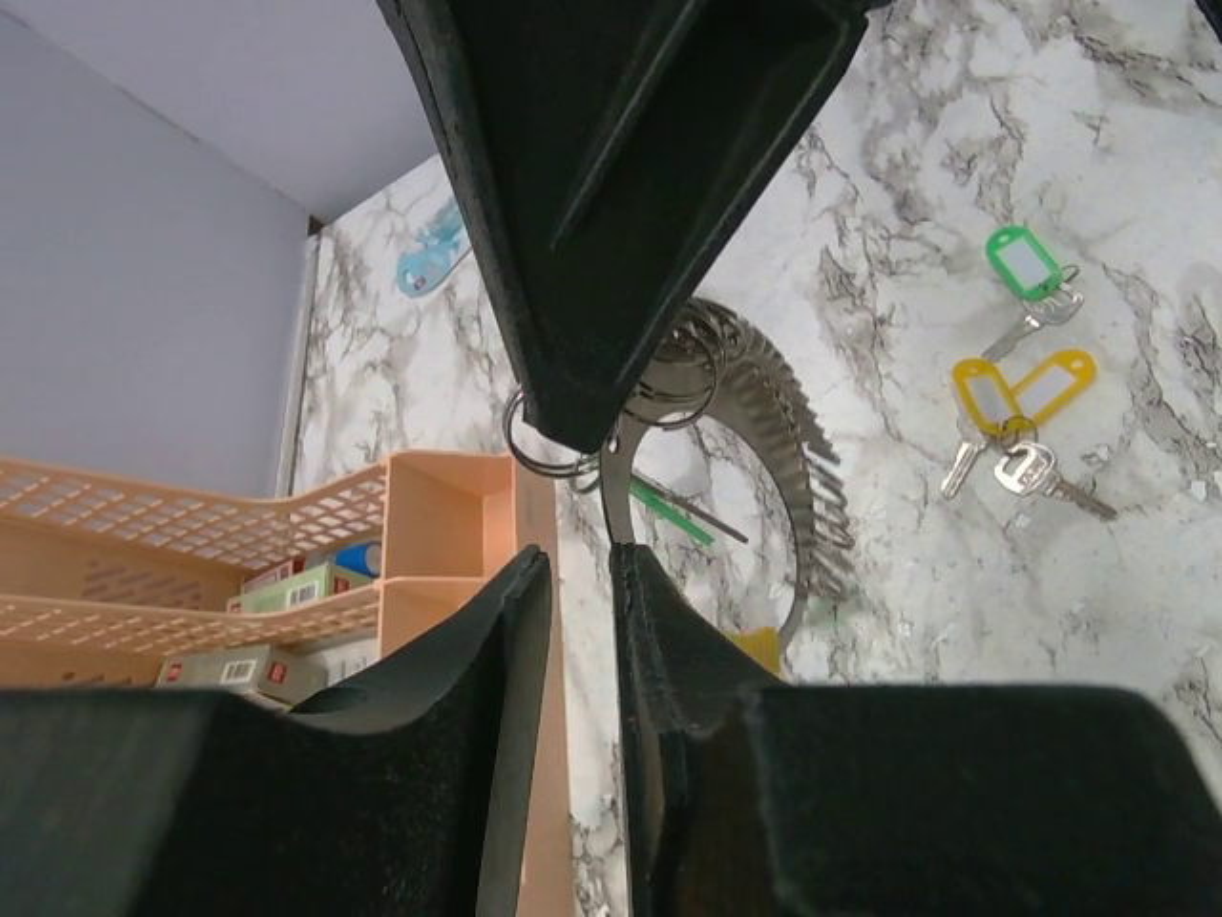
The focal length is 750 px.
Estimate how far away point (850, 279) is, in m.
0.435
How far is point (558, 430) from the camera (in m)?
0.134
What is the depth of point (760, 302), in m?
0.464
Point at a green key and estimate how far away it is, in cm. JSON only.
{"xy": [1016, 253], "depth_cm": 38.5}
